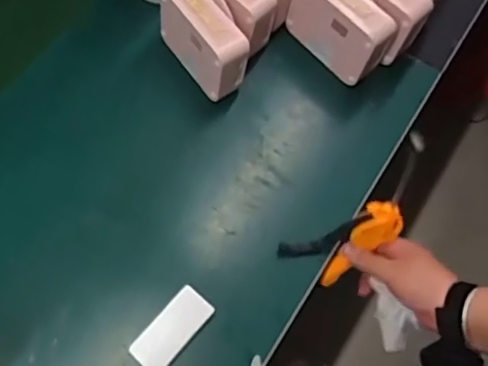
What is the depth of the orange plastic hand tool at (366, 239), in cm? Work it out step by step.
Edge pixels: (383, 202), (328, 286)
True size parallel to the image plane: about 11.1 cm
Size in the image = sqrt((383 - 328)^2 + (286 - 202)^2) = 100 px
Focal length: about 560 px
Depth = focal length * true size / size in the image = 560 * 11.1 / 100 = 62.2 cm
